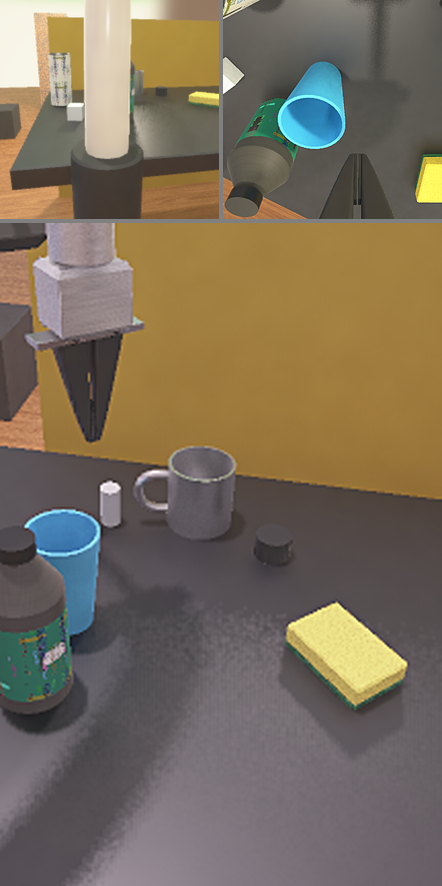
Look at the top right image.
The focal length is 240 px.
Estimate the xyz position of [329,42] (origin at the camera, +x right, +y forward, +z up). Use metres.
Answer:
(-0.004, 0.297, 0.081)

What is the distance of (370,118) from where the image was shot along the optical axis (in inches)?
13.89

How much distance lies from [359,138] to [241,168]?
183mm

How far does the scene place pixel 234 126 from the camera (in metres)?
0.38

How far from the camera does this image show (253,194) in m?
0.23

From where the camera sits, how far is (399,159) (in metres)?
0.39

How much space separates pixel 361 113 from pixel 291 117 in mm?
121

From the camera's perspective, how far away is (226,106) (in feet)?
1.19

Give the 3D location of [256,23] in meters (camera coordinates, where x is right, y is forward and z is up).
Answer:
(-0.088, 0.293, 0.100)

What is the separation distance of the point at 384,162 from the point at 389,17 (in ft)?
0.76

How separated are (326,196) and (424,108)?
25.3cm

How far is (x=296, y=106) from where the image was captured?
0.28 m

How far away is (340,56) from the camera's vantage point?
12.01 inches

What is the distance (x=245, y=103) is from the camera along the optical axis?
357mm

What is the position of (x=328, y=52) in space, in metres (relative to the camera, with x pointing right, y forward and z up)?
(-0.005, 0.304, 0.071)

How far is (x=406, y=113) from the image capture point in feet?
1.12
